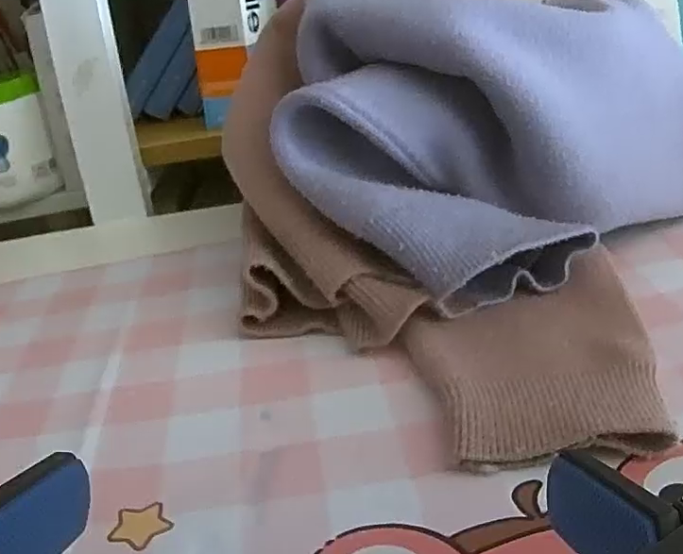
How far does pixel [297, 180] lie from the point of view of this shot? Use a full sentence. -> Pixel [297, 180] sits 29 centimeters from the camera.
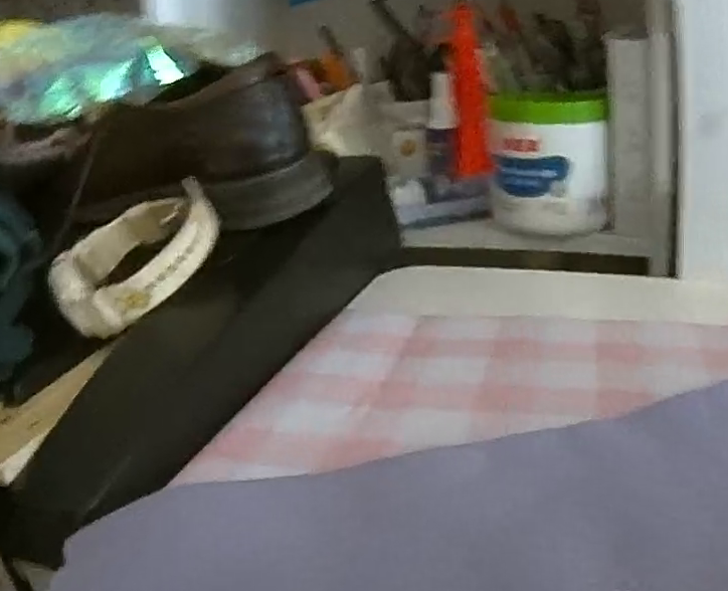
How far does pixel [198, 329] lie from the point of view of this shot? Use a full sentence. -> Pixel [198, 329] sits 34 centimeters from the camera.
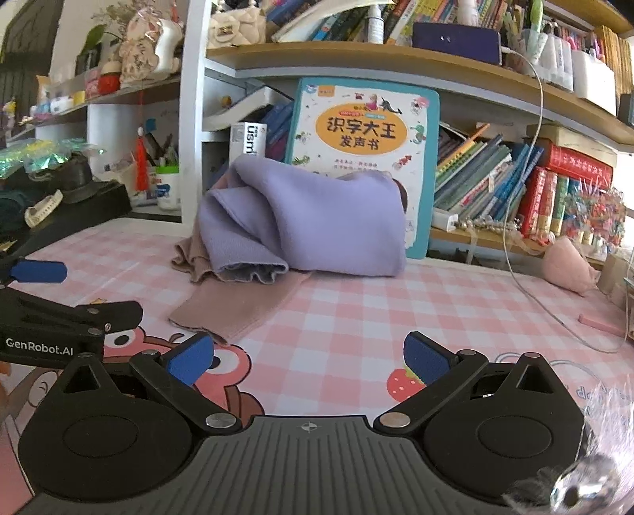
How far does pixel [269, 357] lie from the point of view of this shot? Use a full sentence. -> Pixel [269, 357] sits 21 centimeters from the camera.
